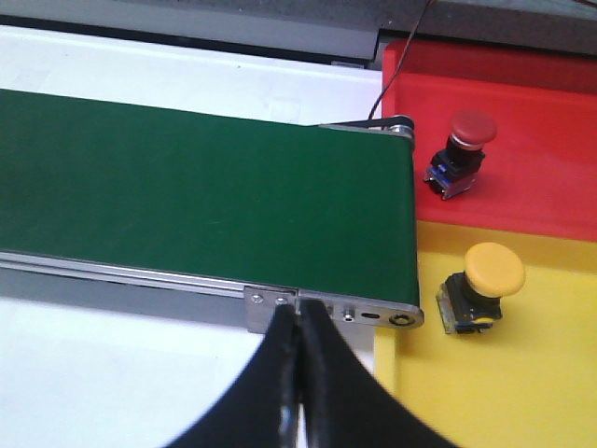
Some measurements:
Which side of the yellow button located at (494, 270) do I nudge, right or left, so it ends up closer to the middle of the image? -> right
Trimming the image from the bottom edge upward, which of the red button located at (473, 126) or the yellow button located at (494, 270) stays visible longer? -> the red button
If this picture were projected onto a screen, which side would the yellow tray located at (515, 385) be on for the audience in front: right or left? -> right
The red tray located at (534, 187) sits toward which compass direction, west or east, if this photo was taken with the camera level and looking north? -> east
